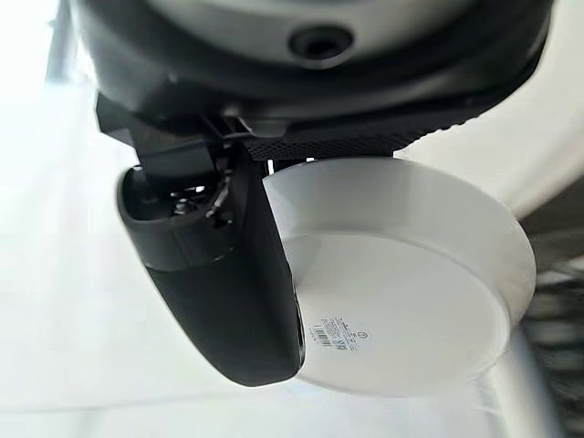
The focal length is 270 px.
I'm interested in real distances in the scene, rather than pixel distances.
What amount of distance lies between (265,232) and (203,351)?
0.04m

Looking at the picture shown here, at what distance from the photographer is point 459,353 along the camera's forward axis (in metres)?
0.14

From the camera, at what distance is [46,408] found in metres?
0.49

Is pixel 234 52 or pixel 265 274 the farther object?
pixel 265 274

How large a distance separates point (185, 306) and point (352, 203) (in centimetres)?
7.5

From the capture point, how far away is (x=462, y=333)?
0.446 feet

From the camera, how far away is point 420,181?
0.385 ft

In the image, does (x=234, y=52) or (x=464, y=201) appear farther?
(x=464, y=201)

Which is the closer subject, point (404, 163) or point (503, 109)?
point (404, 163)

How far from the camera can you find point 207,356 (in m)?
0.08

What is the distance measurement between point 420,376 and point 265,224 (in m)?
0.15

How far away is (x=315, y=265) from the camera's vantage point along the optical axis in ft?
0.42

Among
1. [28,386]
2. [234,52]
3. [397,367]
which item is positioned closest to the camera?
[234,52]

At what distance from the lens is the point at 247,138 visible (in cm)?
6.4

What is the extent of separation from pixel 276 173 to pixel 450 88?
0.08 metres

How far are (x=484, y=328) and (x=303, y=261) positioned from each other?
9.1 cm

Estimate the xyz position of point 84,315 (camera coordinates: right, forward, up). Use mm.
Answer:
(-407, 541, -169)

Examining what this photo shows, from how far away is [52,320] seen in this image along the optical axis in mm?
542

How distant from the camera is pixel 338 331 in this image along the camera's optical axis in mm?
154

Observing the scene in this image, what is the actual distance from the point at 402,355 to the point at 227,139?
15.4 cm

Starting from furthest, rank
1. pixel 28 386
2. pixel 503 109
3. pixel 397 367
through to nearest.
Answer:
pixel 28 386, pixel 503 109, pixel 397 367

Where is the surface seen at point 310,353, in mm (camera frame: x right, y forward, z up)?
(12, 172, -77)

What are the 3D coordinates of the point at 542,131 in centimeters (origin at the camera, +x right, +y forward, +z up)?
(18.2, 20.0, 7.1)
